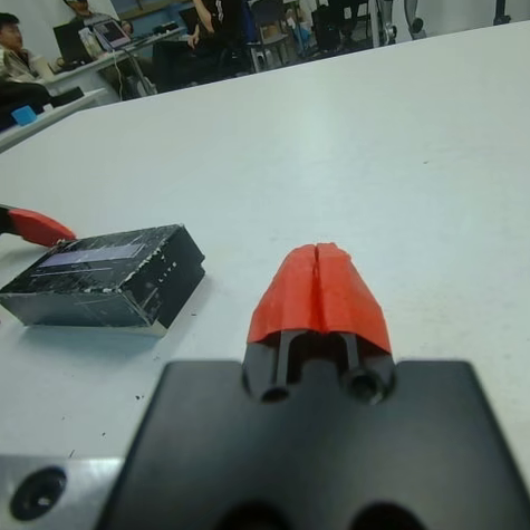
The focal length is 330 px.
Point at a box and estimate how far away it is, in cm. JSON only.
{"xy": [103, 291], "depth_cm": 15.3}
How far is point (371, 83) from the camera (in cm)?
37.6
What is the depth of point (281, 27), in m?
1.883
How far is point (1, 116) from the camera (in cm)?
79.6
